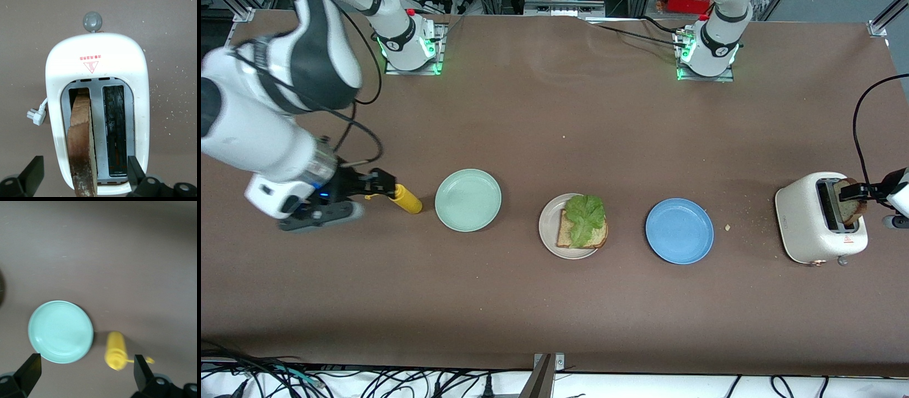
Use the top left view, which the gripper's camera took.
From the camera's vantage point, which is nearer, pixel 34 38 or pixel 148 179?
pixel 148 179

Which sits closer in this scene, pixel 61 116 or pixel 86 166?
pixel 86 166

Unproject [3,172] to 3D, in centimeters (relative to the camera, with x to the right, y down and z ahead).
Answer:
(-25.8, 20.1, 42.3)

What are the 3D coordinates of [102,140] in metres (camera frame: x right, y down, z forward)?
(0.005, 0.056, 0.211)

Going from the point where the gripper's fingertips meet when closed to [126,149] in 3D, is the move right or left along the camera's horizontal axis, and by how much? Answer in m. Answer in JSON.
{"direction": "right", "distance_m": 0.050}

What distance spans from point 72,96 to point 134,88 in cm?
7.8

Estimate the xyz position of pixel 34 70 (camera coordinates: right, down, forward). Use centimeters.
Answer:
(-14.2, -6.2, 35.0)

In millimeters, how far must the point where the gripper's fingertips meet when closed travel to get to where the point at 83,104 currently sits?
61

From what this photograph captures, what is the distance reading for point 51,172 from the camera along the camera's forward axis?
414 mm

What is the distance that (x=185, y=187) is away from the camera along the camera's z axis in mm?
96

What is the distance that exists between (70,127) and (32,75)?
0.815ft

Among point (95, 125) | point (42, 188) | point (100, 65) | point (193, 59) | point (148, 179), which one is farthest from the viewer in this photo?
point (42, 188)

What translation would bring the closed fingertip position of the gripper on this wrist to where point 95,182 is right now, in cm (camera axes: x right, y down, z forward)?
(1.0, 3.1, 1.4)

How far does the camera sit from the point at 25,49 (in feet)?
1.12

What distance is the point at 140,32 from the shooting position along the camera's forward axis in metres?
0.32

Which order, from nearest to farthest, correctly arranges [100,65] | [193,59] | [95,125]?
[100,65] → [95,125] → [193,59]

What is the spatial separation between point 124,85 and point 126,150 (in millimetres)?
89

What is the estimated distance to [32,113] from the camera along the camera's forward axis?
354 millimetres

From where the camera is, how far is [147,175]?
0.40m

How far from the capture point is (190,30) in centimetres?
31.4

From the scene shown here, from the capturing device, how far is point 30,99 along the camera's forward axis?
0.37 meters

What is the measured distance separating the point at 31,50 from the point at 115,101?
24.0cm

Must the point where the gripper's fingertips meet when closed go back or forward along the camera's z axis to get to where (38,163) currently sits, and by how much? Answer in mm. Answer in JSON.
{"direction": "back", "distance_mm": 27}

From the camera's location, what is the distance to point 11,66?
13.83 inches

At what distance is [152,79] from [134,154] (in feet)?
0.62

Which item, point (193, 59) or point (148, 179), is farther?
point (193, 59)

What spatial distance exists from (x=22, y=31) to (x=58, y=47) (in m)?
0.21
